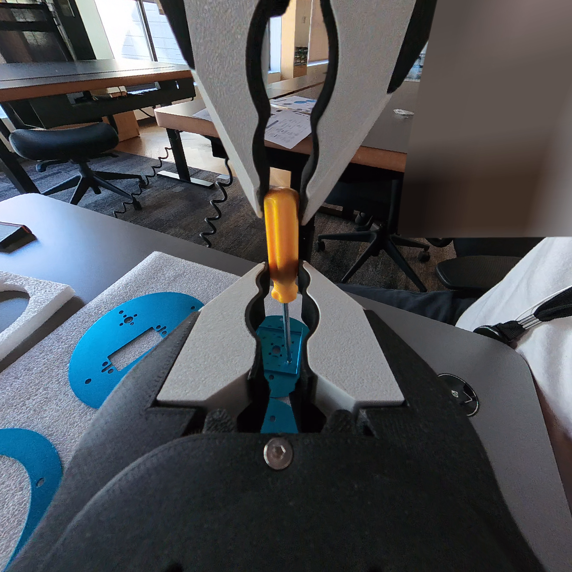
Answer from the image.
(1) Order the spot at [37, 182] and the spot at [135, 3] by distance to the camera: which is closest? Answer in a sentence.
Solution: I'd say the spot at [37, 182].
(2) The spot at [259, 115] closer than 3.7 cm to the lens? Answer yes or no.
Solution: No.
(3) What distance is the spot at [242, 286] from the camera at, in cm? Tell me briefly.
Solution: Approximately 11 cm.
